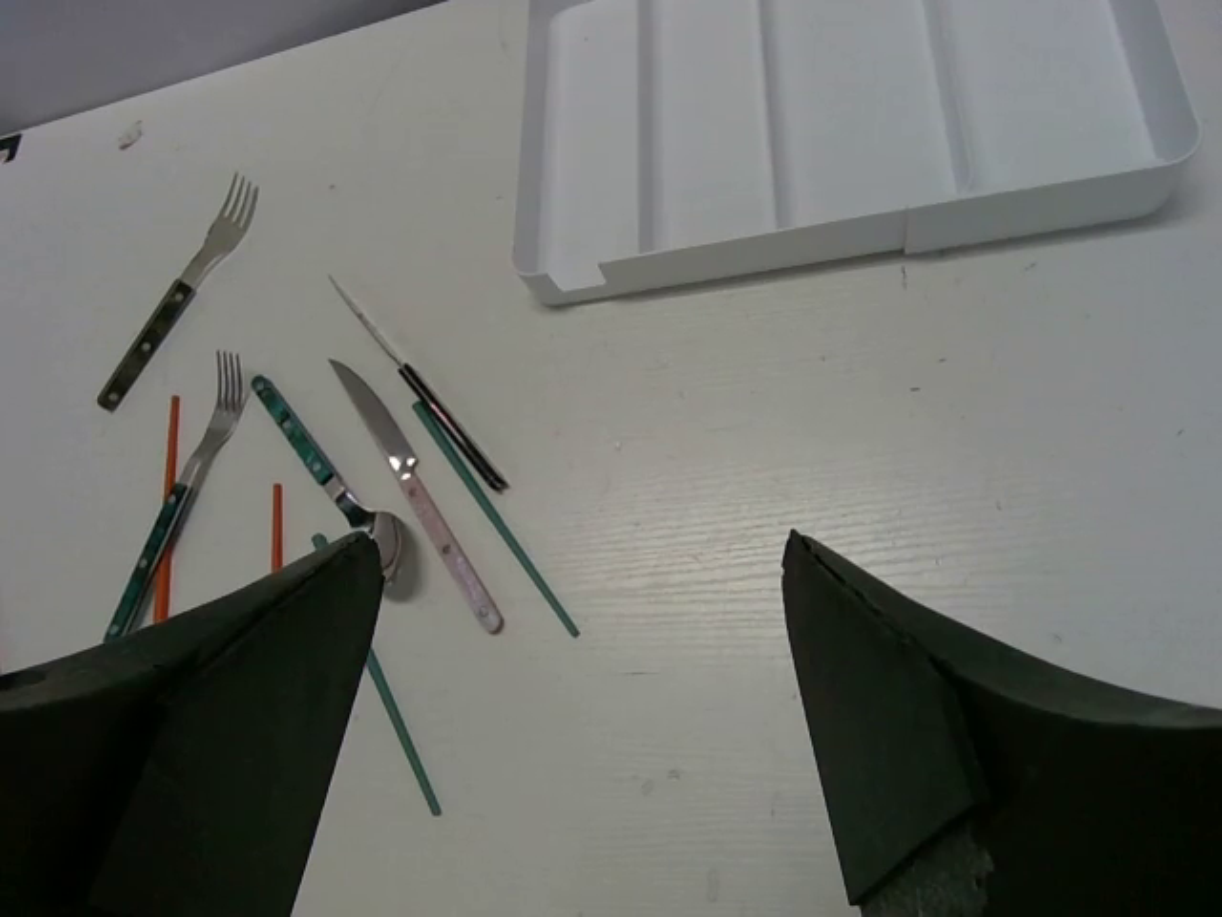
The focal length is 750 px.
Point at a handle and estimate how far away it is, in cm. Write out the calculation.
Position in the image: (180, 295)
Edge pixels: (102, 408), (186, 285)
Apparent size = √((186 − 102)² + (408 − 285)²) = 149 px
Real size ≈ 11.5 cm
Depth = focal length × real size / apparent size = 750 × 11.5 / 149 = 57.9 cm
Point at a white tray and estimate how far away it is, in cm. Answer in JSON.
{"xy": [711, 138], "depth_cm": 48.4}
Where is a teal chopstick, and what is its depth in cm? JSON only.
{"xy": [422, 411], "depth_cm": 48.4}
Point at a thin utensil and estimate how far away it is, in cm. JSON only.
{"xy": [231, 392], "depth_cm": 54.2}
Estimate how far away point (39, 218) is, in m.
0.691
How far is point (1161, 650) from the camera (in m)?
0.325
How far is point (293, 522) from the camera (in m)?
0.490
